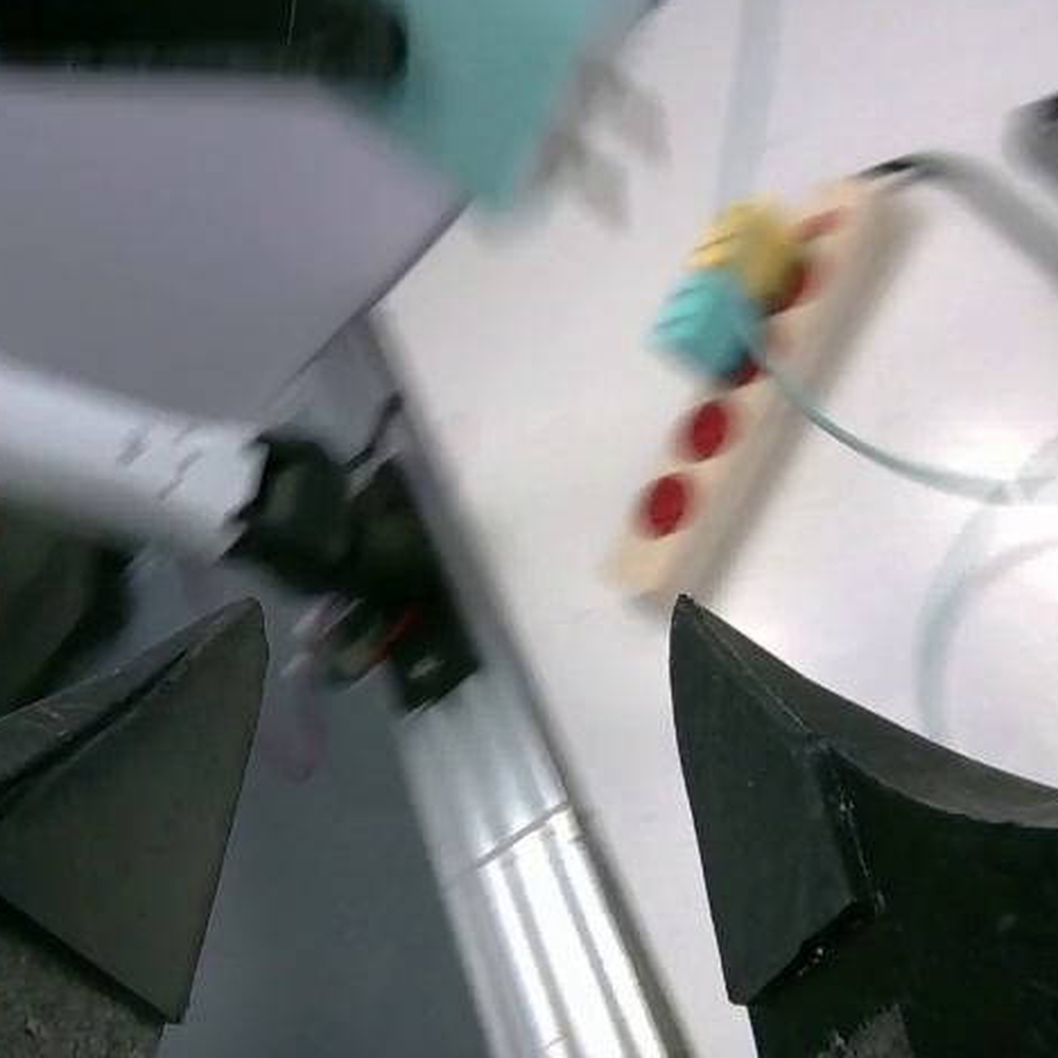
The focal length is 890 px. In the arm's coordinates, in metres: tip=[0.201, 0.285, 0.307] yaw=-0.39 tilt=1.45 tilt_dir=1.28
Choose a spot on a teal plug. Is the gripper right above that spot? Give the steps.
Teal plug: pixel (706, 328)
Where the gripper would land: (974, 859)
Gap right in the image ~ -0.043 m
Gap up in the image ~ 0.245 m
Image right, in the arm's axes = (cos(yaw), sin(yaw)) = (cos(-0.39), sin(-0.39)) = (0.925, -0.380)
Image up, in the arm's axes = (-sin(yaw), cos(yaw)) = (0.380, 0.925)
Move = gap right * image right + gap up * image up = -0.043 * (0.925, -0.380) + 0.245 * (0.380, 0.925) = (0.053, 0.243) m
Goal = tip + move = (0.201, 0.285) + (0.053, 0.243) = (0.254, 0.528) m
Distance to move = sqrt(0.053**2 + 0.243**2) = 0.249 m
Lined up (within 0.02 m)? 0.249 >= 0.02, so no
